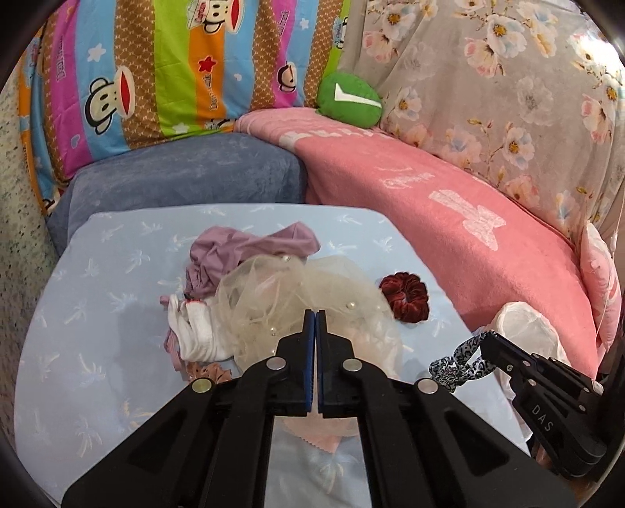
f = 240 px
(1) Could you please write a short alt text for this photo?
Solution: A robot gripper faces a cloth-covered table holding scrunchies and other small fabric items, with soft furnishings behind it.
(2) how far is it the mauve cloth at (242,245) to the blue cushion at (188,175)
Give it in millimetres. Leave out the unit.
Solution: 448
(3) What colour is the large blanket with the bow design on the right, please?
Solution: Coral pink
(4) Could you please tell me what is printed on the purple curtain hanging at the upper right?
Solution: The fabric at the upper right is actually greyish beige rather than purple, and it is printed with flowers.
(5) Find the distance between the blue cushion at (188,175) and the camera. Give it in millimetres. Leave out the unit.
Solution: 522
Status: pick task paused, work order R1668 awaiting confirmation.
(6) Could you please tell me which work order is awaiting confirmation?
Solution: R1668
